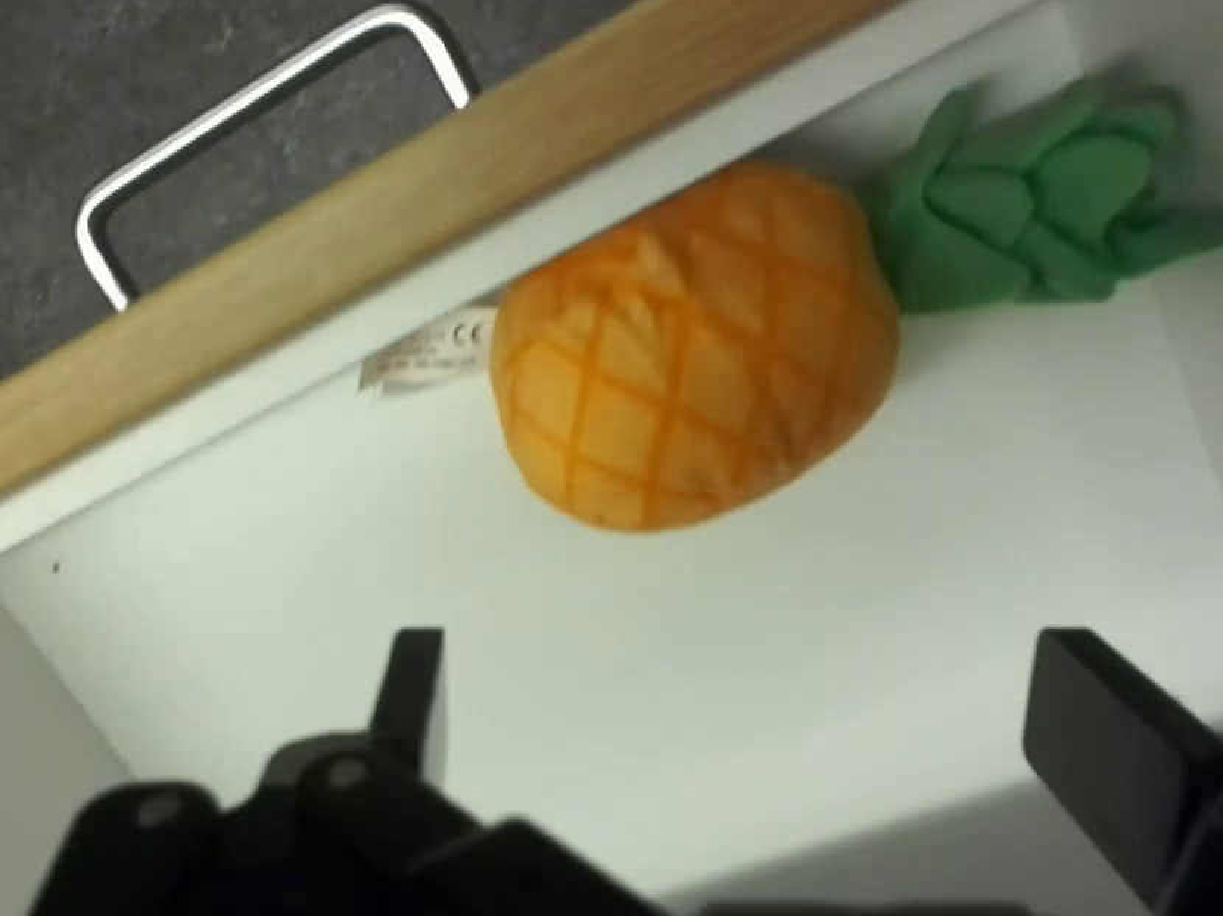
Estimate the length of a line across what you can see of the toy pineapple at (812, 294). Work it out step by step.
True size ≈ 15.8 cm
Edge pixels: (511, 455), (1173, 103)
Size in the image = √((1173 − 511)² + (455 − 103)²) = 750 px
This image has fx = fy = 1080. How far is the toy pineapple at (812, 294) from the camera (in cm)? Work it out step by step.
Distance = focal length × true size / size in the image = 1080 × 15.8 / 750 = 22.8 cm
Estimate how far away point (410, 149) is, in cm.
18.5
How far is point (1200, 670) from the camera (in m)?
0.335
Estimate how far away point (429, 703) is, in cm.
13.4
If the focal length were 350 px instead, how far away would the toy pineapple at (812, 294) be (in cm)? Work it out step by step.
Distance = focal length × true size / size in the image = 350 × 15.8 / 750 = 7.4 cm
